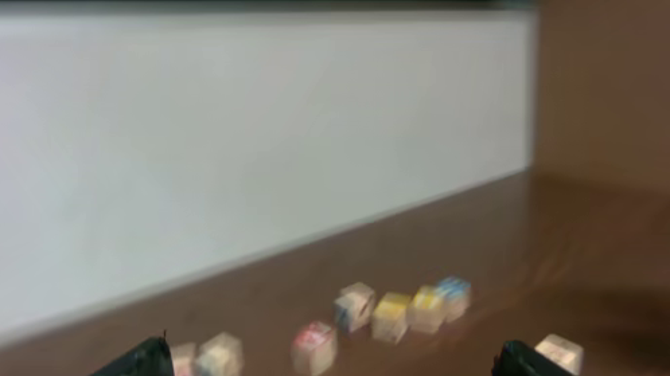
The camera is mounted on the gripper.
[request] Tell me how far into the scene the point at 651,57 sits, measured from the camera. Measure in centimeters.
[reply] 83.6 cm
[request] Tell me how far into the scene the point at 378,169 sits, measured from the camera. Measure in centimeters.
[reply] 80.3 cm
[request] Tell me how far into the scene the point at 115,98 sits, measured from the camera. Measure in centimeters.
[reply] 53.3 cm
